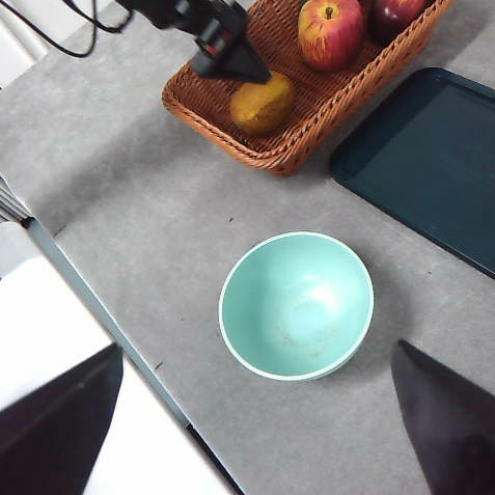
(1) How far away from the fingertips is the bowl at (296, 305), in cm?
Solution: Roughly 29.0 centimeters.
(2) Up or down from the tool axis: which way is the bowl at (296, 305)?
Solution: Down.
